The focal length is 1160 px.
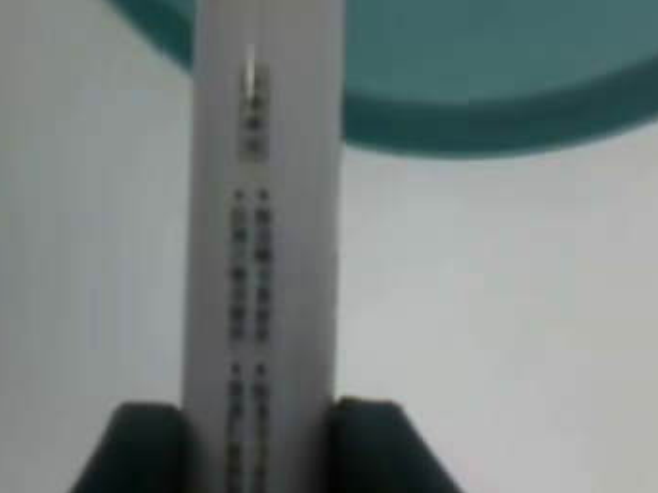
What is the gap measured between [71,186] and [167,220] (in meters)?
0.027

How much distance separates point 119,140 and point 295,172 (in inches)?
7.49

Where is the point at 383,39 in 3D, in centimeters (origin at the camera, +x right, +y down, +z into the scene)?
(1.4, -5.2, 29.2)

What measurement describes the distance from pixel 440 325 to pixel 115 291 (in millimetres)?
88

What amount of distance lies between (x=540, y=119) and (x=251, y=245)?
196 mm

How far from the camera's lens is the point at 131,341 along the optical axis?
0.315 meters

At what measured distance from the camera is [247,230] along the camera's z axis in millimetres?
115

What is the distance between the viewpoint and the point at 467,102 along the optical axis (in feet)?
0.978

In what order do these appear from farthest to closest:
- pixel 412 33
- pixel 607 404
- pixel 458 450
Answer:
pixel 607 404 > pixel 412 33 > pixel 458 450

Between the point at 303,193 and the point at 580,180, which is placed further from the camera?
the point at 580,180

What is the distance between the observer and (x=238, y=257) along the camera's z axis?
0.115 metres

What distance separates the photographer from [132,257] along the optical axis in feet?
1.011

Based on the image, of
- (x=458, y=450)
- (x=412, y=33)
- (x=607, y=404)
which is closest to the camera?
(x=458, y=450)

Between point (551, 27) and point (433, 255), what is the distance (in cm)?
6.6

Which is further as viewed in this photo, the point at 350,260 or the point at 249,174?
the point at 350,260

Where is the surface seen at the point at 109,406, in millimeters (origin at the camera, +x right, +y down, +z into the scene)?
(-61, 44, 321)

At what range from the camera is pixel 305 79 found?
4.57 inches

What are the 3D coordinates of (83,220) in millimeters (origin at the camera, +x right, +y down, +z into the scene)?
(-65, -7, 304)

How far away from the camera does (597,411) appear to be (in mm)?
332

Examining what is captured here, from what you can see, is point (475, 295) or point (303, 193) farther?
point (475, 295)

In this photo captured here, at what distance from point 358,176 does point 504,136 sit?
1.51 inches

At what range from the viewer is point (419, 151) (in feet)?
0.969

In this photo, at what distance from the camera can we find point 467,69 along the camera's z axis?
0.297 meters
